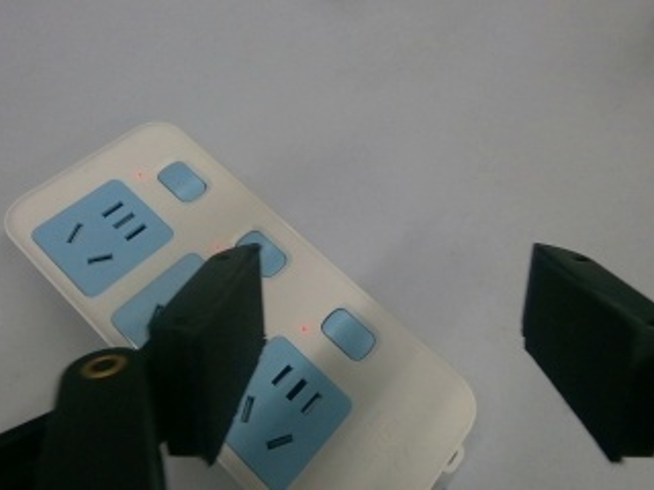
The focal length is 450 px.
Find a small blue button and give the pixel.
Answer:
(348, 333)

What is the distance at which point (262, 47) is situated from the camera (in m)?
0.247

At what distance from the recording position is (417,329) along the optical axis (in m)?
0.186

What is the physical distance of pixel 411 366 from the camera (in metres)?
0.152

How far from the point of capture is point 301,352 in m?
0.150

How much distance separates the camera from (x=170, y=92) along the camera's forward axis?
0.226 metres

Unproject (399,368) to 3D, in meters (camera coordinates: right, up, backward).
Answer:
(0.025, -0.042, -0.151)

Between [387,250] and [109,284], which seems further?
[387,250]

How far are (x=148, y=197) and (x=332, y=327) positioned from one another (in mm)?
82

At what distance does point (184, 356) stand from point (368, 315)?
0.098 m

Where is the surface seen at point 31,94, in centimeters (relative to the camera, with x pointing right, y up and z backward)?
(-13.8, 7.1, -21.6)

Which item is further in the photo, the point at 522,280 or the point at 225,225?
the point at 522,280

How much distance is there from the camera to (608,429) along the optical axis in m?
0.070

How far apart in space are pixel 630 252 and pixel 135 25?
28.4 cm

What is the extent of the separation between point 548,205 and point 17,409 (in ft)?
0.793

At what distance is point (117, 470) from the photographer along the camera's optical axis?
52 millimetres

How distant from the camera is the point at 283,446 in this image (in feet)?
0.449

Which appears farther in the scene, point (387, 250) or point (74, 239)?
point (387, 250)
